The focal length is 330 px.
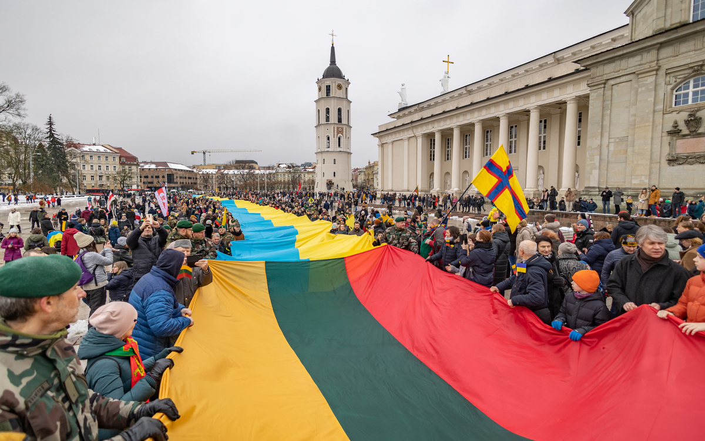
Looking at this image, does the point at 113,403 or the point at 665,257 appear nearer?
the point at 113,403

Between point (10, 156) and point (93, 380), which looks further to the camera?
point (10, 156)

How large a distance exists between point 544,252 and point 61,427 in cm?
545

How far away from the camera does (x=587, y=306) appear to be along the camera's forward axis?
382 centimetres

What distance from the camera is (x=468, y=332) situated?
4.55 m

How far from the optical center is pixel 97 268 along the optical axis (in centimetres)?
577

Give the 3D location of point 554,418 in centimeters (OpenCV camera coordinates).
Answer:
(187, 183, 310)

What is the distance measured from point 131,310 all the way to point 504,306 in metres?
4.39

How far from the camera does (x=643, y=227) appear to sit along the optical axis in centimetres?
390

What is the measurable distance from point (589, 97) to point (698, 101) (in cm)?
705

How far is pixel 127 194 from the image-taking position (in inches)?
2527

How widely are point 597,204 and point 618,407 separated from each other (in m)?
23.1

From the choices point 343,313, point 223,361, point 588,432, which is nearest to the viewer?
point 588,432

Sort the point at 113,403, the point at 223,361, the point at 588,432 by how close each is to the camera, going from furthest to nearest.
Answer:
the point at 223,361
the point at 588,432
the point at 113,403

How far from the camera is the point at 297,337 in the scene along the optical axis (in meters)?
4.61

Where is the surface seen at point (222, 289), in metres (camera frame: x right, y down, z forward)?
(-1.94, 1.04, 5.02)

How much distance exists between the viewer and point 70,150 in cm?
7794

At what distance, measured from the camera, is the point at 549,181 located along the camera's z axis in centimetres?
3198

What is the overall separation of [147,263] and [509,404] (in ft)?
18.5

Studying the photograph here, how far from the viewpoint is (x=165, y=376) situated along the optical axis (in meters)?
2.71

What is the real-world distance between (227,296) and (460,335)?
338 cm

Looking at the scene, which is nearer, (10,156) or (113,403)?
(113,403)

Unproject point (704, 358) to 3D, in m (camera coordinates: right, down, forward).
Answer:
(2.97, 1.17, 2.82)
